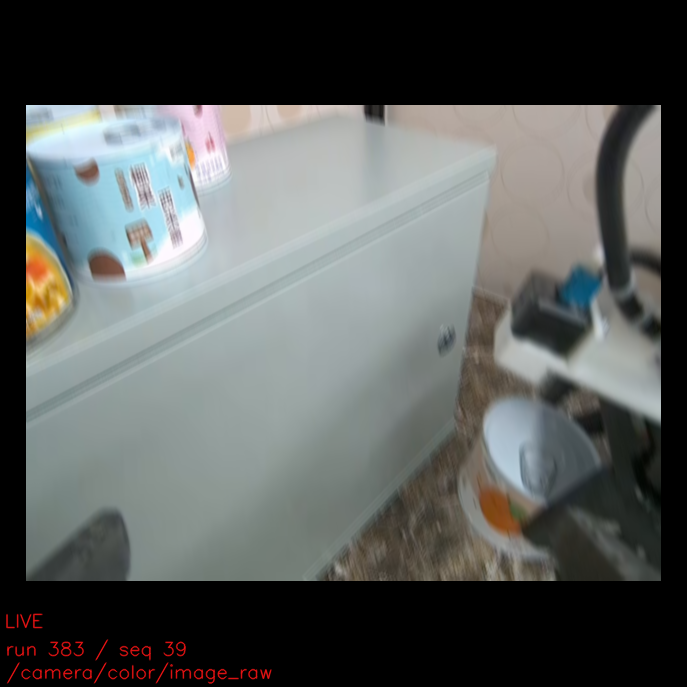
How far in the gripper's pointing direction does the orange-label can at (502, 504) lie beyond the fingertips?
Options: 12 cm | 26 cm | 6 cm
12 cm

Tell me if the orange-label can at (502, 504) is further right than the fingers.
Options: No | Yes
Yes

